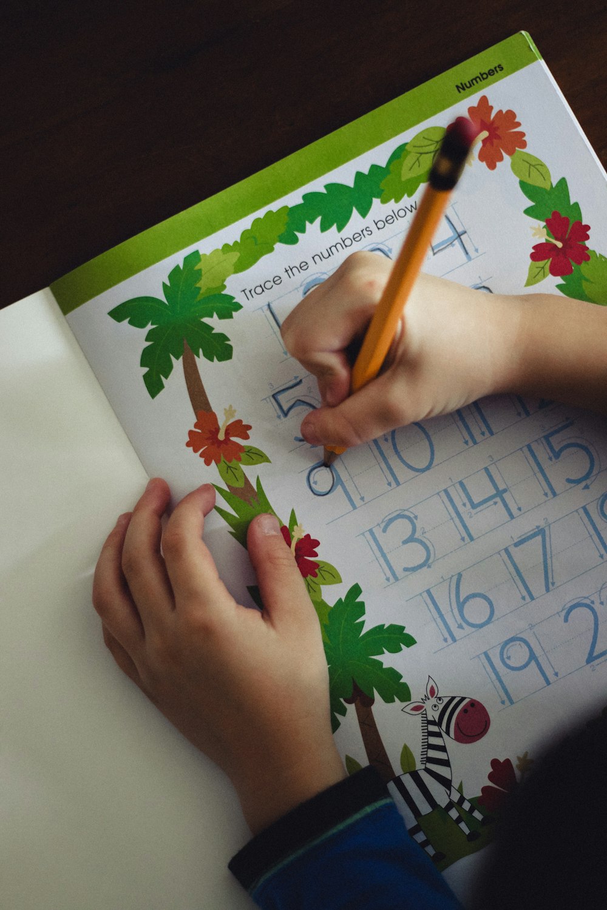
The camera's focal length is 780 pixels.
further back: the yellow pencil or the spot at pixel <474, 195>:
spot at pixel <474, 195>
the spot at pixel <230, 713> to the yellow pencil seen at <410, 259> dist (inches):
9.2
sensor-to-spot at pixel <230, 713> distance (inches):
14.9
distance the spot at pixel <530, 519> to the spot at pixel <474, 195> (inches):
6.7
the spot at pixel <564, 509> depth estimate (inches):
15.5
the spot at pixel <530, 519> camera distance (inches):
15.5
